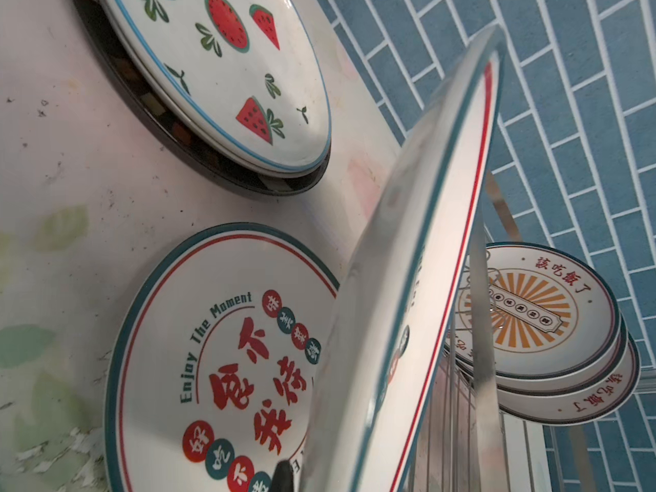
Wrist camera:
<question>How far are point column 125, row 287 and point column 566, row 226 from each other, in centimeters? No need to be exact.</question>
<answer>Approximately 68 cm</answer>
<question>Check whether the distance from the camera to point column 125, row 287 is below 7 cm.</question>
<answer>No</answer>
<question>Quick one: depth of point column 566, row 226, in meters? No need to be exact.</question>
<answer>Approximately 0.63 m</answer>
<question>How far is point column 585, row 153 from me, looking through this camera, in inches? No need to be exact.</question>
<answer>Approximately 22 in</answer>
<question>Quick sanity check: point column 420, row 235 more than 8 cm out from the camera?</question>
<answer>No</answer>
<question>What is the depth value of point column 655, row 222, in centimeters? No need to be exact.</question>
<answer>Approximately 59 cm</answer>
